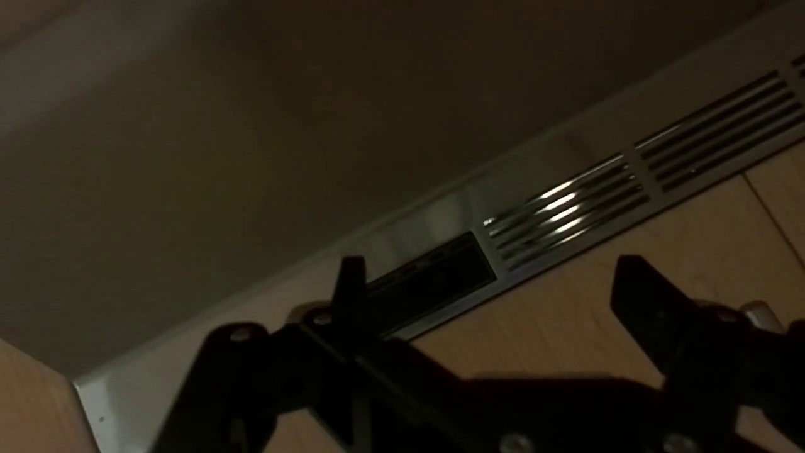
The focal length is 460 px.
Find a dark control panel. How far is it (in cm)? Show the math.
Location: (438, 277)
Endpoints: (415, 258), (440, 308)
Span in the image = sqrt((440 - 415)^2 + (308 - 258)^2) = 56 px
Actual span: about 3.1 cm
Distance = focal length * actual span / span in the image = 460 * 3.1 / 56 = 25.5 cm
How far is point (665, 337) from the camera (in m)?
0.131
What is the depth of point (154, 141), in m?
0.175
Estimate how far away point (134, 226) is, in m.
0.203
